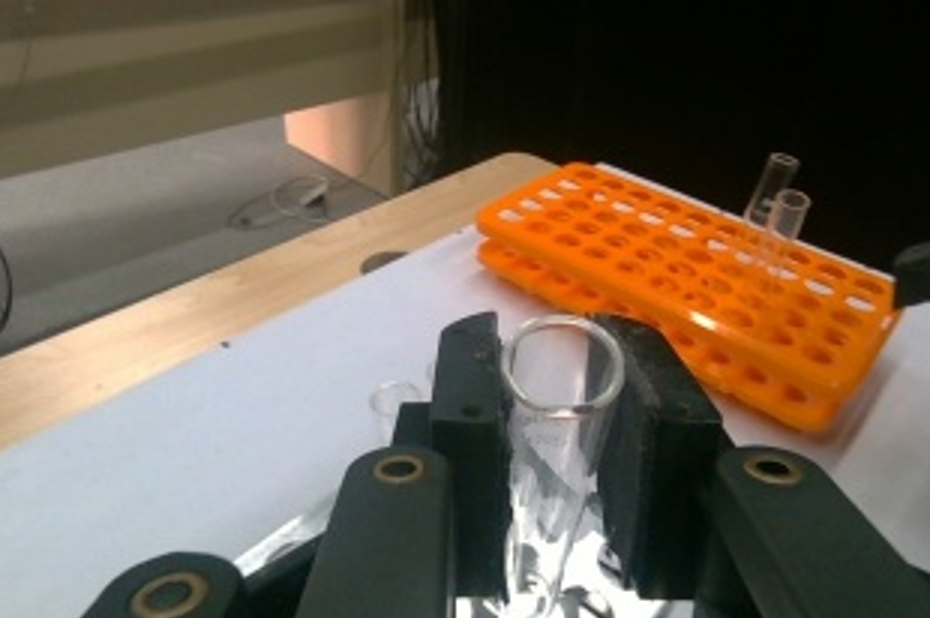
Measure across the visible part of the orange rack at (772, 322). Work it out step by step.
Physical size ≈ 24.2 cm
Edge pixels: (510, 193), (869, 366)
Apparent size = √((869 - 510)² + (366 - 193)²) = 399 px
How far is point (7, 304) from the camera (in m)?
1.47
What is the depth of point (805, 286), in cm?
37.7
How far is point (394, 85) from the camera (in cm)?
174.1
